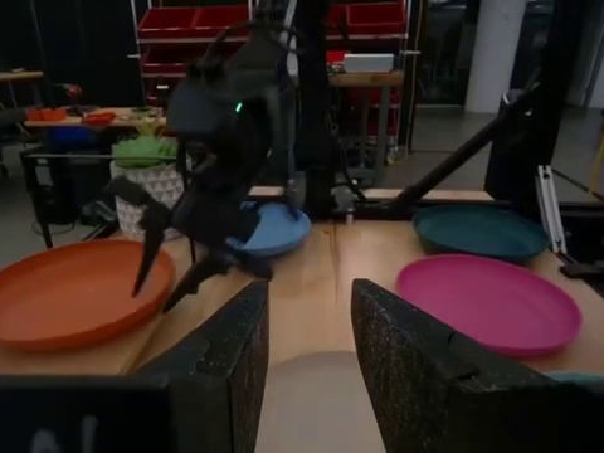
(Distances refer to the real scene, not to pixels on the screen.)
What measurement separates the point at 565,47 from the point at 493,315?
0.440 m

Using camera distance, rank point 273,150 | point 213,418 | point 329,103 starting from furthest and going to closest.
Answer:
point 329,103
point 273,150
point 213,418

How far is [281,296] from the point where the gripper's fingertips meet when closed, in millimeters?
424

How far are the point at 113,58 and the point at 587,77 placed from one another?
16.706 ft

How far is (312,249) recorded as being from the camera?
657mm

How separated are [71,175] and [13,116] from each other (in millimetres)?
1180

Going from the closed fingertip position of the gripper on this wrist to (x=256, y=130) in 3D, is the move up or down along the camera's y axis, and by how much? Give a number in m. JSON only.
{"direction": "up", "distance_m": 0.116}

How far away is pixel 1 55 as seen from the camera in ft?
12.548

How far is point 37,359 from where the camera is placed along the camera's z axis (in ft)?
1.131

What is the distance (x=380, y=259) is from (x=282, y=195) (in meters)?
0.291

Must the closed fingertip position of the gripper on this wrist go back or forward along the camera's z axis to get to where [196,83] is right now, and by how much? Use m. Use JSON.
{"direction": "forward", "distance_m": 0.241}

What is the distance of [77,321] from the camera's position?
1.322ft

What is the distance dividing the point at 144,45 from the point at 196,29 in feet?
1.803

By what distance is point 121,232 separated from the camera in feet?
2.318

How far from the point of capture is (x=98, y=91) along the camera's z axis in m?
3.895

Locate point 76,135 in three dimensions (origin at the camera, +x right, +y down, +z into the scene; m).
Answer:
(-1.652, -0.668, 2.879)

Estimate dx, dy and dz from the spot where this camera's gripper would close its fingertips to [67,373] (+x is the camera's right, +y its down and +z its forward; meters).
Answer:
(-0.201, 0.103, 0.218)

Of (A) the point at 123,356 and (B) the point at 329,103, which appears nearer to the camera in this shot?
(A) the point at 123,356

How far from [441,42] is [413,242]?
4656mm

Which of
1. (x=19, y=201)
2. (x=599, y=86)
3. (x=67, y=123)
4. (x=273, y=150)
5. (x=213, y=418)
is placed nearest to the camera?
(x=213, y=418)

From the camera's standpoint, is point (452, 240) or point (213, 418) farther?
point (452, 240)

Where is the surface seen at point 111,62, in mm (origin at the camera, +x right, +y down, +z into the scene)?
(-1862, -1604, 3867)

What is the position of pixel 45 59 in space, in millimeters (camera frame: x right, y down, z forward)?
(-2492, -1625, 3809)

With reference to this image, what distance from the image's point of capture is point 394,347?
7.9 cm

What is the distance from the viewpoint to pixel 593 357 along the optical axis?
432 mm

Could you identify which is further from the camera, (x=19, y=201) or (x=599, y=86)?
(x=599, y=86)

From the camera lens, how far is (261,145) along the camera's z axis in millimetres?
415
